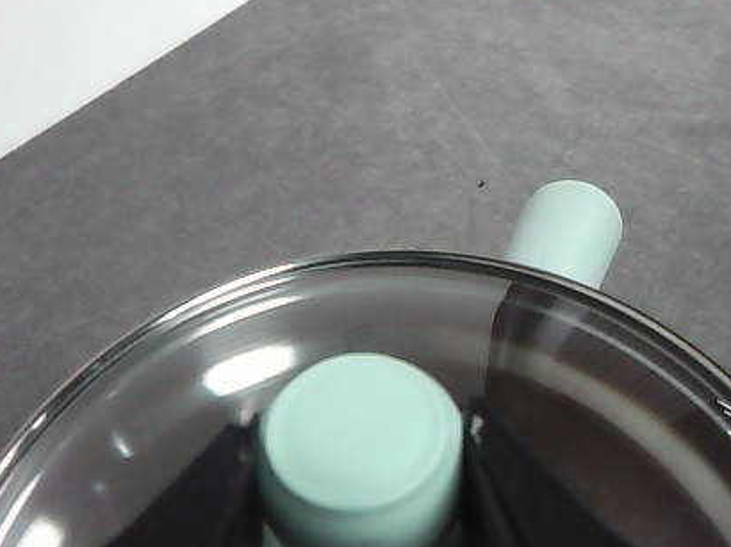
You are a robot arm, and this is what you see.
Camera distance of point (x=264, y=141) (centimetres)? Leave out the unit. 51.2
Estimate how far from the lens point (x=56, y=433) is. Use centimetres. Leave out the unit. 17.4
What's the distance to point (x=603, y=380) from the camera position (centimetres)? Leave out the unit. 19.2
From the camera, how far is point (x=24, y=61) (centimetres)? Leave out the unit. 51.7
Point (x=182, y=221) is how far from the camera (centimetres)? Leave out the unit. 45.8
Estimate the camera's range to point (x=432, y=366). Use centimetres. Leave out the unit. 20.3
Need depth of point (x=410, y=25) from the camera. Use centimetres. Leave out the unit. 61.2
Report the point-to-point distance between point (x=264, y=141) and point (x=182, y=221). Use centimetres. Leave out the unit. 8.6
